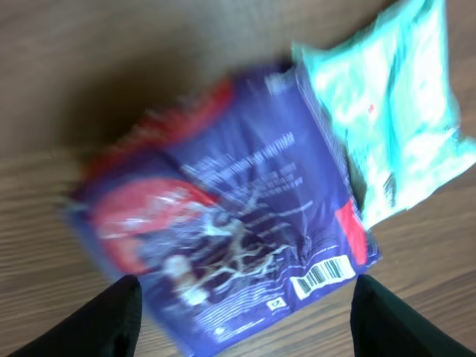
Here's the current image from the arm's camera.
Is the teal packet near <380, 77> positioned to the left or right of the gripper in this frame? -> right
The blue packet near <212, 209> left of the gripper? -> yes
Moving forward 71 mm along where it's aimed, does the hand stay short of the blue packet near <212, 209>? -> no
After a 200 mm push forward along its pointing axis, is the end effector still shy of the teal packet near <380, 77>? -> no
